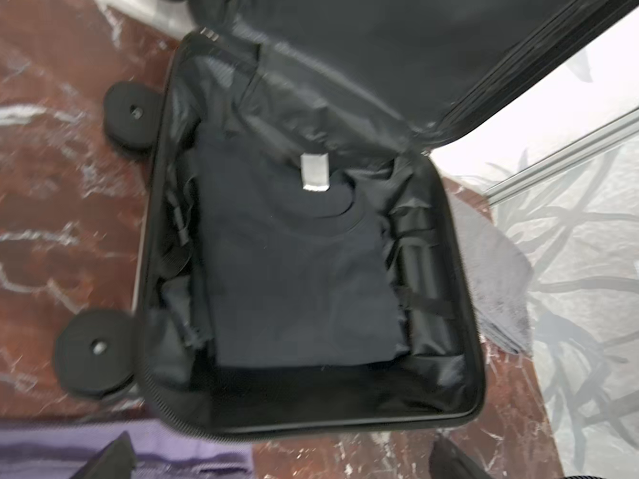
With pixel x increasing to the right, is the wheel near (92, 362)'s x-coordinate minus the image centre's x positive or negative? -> Negative
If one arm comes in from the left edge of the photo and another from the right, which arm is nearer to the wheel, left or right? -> Left
